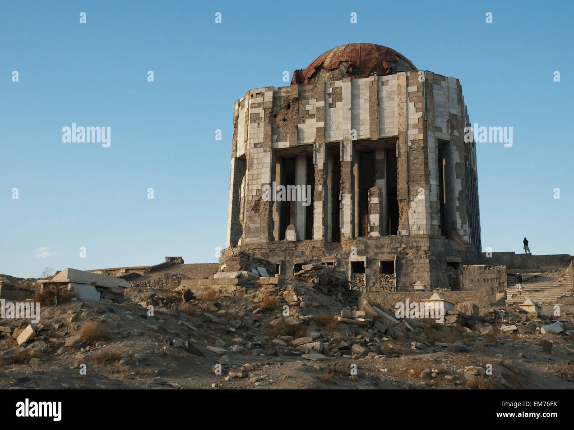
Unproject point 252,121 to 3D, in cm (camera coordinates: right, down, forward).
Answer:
(-211, -576, 3587)

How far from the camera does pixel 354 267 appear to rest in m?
31.4

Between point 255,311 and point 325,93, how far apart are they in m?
20.6

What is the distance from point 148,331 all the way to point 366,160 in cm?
2631

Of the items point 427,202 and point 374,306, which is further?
point 427,202

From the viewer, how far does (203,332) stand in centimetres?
1483

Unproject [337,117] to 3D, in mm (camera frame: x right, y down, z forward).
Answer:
(2939, -5656, 33908)

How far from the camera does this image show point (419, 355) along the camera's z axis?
12.9 m

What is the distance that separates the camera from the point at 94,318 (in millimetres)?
13231

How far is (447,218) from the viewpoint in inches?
1275

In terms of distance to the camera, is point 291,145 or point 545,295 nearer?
point 545,295

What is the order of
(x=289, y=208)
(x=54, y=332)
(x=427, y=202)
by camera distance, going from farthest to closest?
1. (x=289, y=208)
2. (x=427, y=202)
3. (x=54, y=332)

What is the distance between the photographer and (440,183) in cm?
3404

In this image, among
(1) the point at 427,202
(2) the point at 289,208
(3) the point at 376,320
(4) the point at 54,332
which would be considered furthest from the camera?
(2) the point at 289,208

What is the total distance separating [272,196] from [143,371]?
950 inches

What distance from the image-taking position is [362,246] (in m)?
31.1

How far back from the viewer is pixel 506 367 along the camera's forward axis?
12261mm

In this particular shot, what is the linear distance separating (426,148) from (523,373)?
818 inches

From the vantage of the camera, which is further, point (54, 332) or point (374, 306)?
point (374, 306)

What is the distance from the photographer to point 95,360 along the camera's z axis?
11.2 metres

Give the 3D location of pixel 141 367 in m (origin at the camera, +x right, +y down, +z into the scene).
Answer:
(-2.76, 2.89, 11.08)

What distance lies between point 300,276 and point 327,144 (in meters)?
16.0

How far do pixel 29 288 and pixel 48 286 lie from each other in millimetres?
2579
